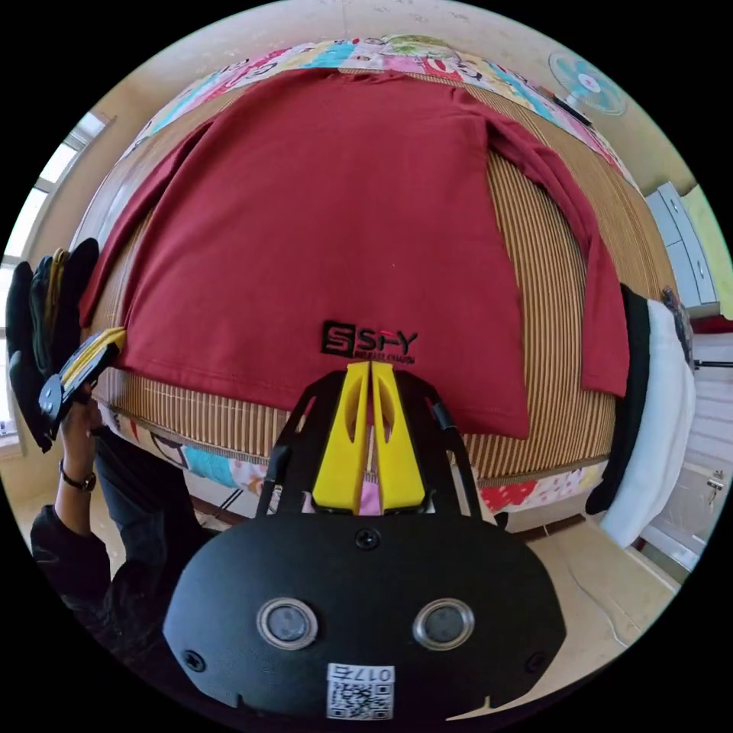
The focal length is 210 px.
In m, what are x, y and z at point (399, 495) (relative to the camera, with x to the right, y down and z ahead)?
(0.010, 0.038, 0.060)

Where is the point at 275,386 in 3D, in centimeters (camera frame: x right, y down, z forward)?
(-6.9, 0.9, 14.9)

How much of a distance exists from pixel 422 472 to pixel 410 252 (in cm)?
15.5

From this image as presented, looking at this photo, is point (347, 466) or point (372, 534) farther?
point (347, 466)

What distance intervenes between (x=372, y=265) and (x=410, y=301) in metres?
0.040

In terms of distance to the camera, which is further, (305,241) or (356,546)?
(305,241)

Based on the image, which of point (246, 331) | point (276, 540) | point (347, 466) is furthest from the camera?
point (246, 331)

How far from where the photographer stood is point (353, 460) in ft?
0.231

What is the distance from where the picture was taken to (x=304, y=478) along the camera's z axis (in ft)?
0.210

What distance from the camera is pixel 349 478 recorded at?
2.55 inches

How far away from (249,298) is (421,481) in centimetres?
16.6

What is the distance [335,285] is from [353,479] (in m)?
0.131

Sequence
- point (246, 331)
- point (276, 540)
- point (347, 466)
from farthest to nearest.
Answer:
point (246, 331) → point (347, 466) → point (276, 540)

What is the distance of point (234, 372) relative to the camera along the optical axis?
14.5cm

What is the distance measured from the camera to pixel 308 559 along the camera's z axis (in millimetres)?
39

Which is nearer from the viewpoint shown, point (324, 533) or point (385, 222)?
point (324, 533)

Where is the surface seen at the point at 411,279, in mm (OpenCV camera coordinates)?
(32, -71, 151)

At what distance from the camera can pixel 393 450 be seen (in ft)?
0.241

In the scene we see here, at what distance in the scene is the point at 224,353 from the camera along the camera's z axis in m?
0.143

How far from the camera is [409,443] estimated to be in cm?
7.6

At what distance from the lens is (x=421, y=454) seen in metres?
0.072

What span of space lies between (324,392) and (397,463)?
0.047 m

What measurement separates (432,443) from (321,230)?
0.169 metres
